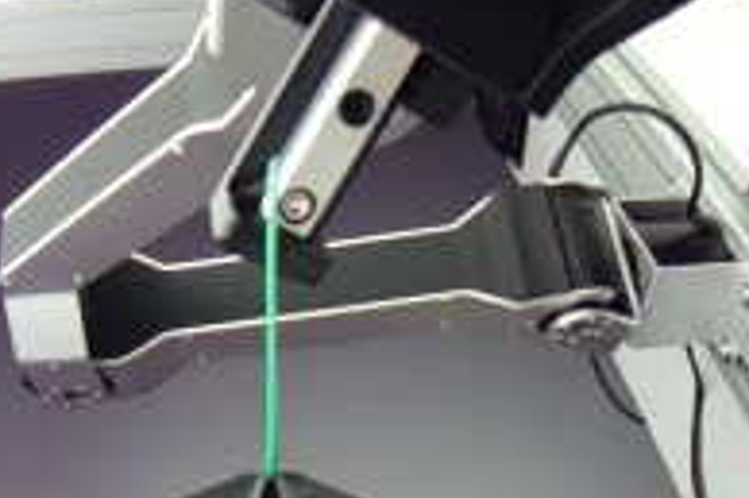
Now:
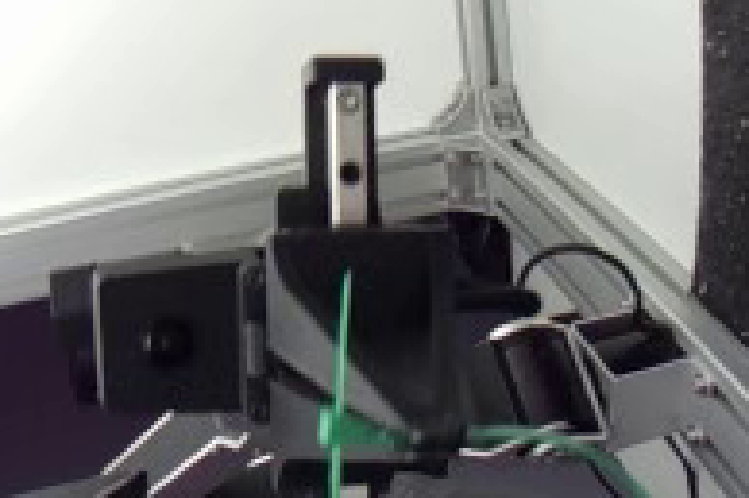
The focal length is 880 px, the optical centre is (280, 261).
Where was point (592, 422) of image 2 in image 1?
[626, 305]
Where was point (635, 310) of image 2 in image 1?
[690, 196]
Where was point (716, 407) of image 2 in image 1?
out of view
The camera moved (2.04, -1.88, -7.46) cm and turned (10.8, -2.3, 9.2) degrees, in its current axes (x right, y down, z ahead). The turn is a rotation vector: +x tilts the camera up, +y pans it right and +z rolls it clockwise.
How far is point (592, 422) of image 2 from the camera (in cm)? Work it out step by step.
In image 1: (626, 305)
Lens distortion: too large to triangulate
Depth ≈ 48.7 cm
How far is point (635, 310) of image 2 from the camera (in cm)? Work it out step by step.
In image 1: (690, 196)
Lens distortion: too large to triangulate
Depth ≈ 52.0 cm
